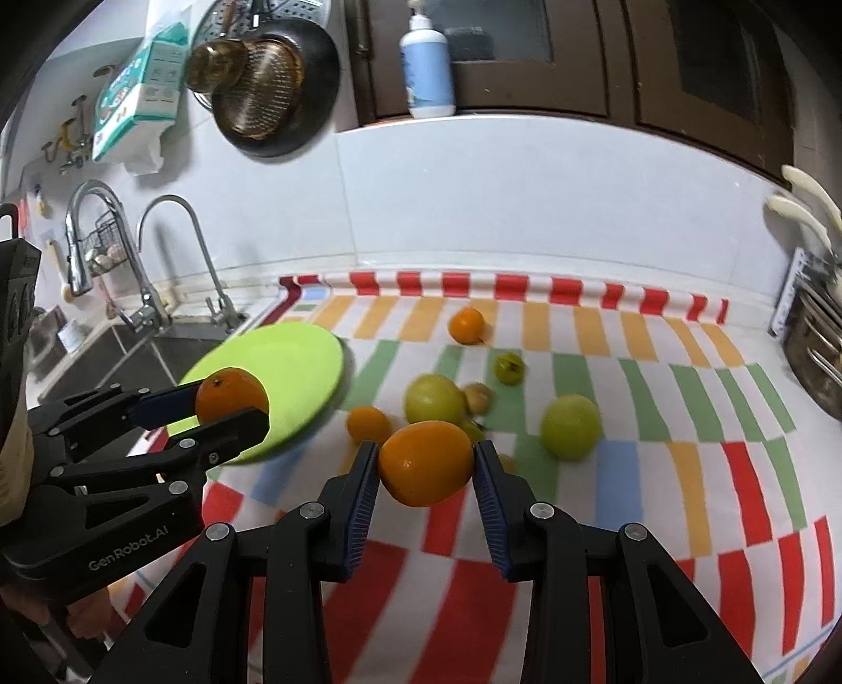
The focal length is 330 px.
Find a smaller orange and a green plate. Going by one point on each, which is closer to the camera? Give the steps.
Smaller orange: at (367, 423), depth ~ 24.7 cm
Green plate: at (296, 359), depth ~ 35.3 cm
Compare the depths: 24.7 < 35.3
Answer: smaller orange
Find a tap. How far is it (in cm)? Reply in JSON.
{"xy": [226, 314], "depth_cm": 46.1}
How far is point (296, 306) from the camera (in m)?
0.480
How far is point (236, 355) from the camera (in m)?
0.367
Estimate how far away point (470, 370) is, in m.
0.324
